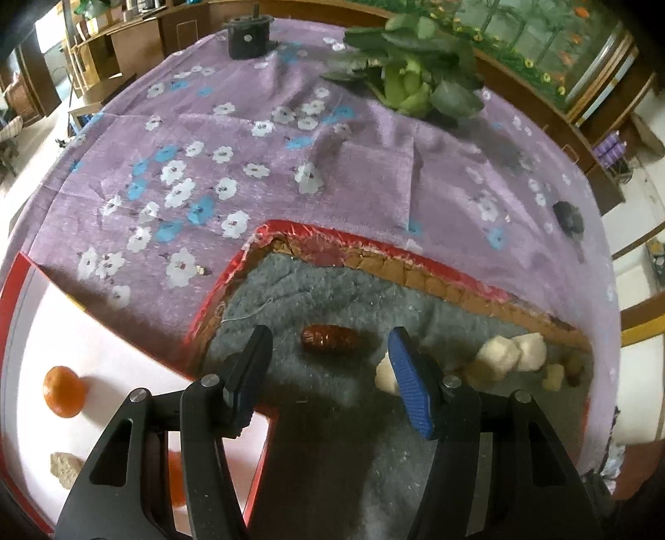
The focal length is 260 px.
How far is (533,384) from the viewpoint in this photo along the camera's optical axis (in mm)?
150

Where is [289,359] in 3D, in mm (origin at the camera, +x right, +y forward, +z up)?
(-22, 131, -48)

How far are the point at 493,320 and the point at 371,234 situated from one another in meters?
0.11

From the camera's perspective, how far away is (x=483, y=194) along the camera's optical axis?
0.21 m

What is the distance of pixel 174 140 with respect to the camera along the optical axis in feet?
0.59

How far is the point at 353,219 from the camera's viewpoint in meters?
0.17

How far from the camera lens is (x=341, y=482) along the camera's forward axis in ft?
0.36

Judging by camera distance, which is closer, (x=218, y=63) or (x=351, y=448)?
(x=351, y=448)

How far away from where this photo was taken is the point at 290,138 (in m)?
0.19

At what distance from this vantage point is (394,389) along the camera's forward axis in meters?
0.12

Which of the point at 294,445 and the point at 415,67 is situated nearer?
the point at 294,445

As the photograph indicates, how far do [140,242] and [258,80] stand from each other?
0.723 ft

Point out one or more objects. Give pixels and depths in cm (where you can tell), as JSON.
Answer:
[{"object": "green leafy plant", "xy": [415, 83], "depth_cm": 19.3}, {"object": "tangerine", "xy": [64, 391]}, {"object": "grey felt mat", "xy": [341, 435], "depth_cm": 12.0}]

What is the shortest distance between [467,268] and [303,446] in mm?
163

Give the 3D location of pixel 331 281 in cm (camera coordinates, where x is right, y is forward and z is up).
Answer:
(0.1, 14.6, -0.6)

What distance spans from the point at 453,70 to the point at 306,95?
6.10 inches

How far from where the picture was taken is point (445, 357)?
145 millimetres

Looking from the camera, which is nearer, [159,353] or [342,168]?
[159,353]
